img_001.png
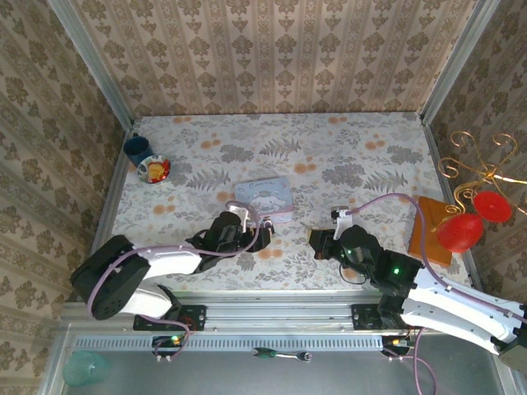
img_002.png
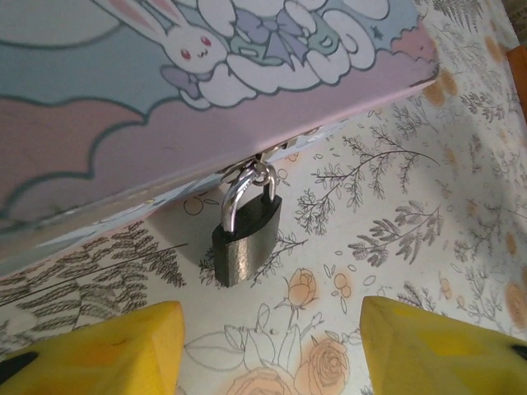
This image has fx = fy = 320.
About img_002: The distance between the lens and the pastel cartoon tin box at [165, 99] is 2.3 inches.
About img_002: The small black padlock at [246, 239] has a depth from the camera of 4.5 inches.
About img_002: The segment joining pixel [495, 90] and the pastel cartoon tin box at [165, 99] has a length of 17.7 inches.
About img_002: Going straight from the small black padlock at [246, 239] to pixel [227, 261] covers 0.4 inches.
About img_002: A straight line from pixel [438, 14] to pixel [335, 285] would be 13.4 inches long.
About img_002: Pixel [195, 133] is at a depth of 2.4 inches.
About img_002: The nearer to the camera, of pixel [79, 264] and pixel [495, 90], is pixel [79, 264].
